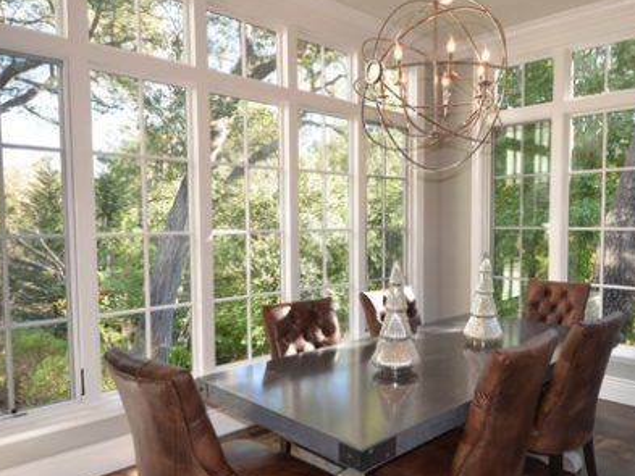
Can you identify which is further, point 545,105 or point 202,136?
point 545,105

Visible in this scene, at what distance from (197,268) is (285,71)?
1594mm

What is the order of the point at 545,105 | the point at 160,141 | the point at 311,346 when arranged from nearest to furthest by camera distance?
the point at 311,346
the point at 160,141
the point at 545,105

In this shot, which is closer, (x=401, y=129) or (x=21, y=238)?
(x=21, y=238)

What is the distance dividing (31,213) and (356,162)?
93.9 inches

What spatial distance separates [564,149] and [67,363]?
393cm

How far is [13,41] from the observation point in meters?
2.76

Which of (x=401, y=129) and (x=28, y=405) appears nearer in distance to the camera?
(x=28, y=405)

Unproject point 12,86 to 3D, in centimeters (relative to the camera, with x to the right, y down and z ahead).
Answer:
(-154, -77, 282)

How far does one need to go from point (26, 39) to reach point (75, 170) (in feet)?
2.22

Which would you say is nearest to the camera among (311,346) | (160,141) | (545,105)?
(311,346)

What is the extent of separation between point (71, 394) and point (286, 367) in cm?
142

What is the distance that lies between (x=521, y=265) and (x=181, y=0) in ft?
11.2

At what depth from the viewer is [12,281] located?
2.80 meters

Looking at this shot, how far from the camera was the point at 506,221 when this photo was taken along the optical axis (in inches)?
179

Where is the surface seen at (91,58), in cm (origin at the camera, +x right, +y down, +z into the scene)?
(-123, -99, 298)

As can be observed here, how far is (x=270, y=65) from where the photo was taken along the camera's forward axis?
3.79 meters

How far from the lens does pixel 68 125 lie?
116 inches

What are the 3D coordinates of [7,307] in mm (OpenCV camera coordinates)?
(-1569, 361, 2787)

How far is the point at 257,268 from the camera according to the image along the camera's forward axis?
147 inches

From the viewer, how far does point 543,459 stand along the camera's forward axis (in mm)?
2831

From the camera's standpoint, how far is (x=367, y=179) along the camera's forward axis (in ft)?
14.5

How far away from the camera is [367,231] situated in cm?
442
